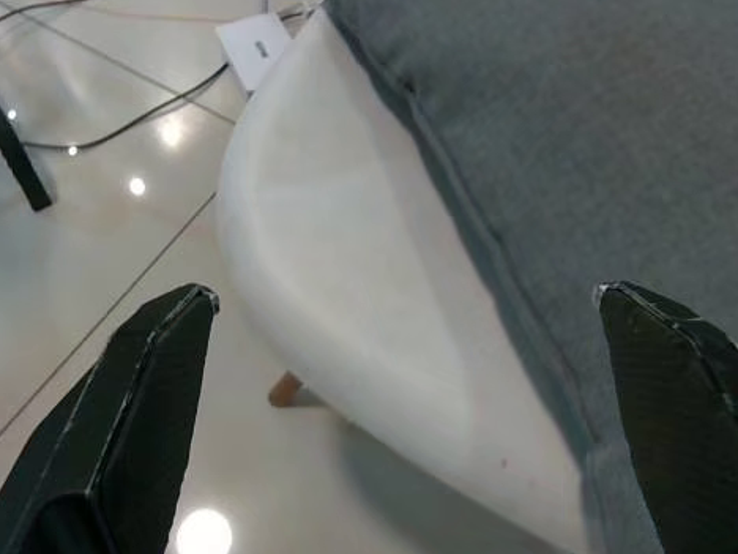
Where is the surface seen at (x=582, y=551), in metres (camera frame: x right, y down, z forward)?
(0.088, 0.113, 0.271)

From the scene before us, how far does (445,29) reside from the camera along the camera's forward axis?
322 millimetres

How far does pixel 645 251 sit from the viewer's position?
268 mm

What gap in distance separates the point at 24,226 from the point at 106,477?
0.837 m

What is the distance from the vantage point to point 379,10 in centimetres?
34.4

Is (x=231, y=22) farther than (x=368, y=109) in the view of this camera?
Yes

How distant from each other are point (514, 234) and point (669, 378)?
8.37 inches

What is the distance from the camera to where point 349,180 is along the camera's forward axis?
33.3 cm

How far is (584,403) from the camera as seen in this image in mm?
274

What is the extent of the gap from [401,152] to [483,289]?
0.086m

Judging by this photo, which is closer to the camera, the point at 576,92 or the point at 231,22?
the point at 576,92

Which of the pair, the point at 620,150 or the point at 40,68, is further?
the point at 40,68

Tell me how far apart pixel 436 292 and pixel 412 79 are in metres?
0.114

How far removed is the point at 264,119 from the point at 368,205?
0.077 metres

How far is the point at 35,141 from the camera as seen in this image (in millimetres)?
838

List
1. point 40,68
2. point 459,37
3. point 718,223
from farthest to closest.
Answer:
point 40,68 > point 459,37 > point 718,223

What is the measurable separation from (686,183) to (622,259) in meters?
0.043

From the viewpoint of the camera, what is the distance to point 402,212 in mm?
326

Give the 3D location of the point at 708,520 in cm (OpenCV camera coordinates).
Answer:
(4.2, 3.0, 8.0)

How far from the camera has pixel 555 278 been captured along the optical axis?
28.4 cm

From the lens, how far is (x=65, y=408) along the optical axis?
0.078 meters

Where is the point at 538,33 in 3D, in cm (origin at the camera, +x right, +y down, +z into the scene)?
(8.2, -11.8, 30.6)

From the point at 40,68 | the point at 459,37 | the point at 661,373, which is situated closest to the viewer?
the point at 661,373
